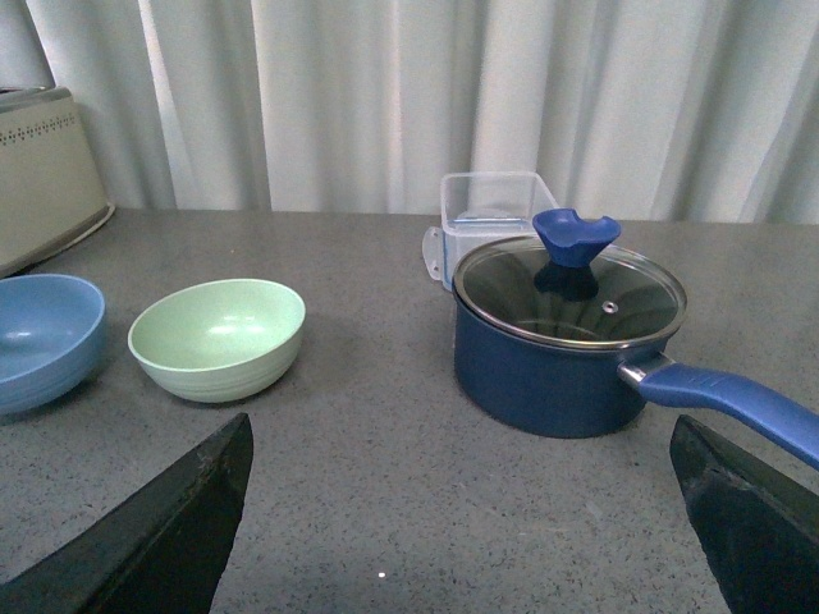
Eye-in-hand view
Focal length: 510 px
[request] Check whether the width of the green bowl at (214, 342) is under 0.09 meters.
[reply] No
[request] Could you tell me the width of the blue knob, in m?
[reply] About 0.049 meters
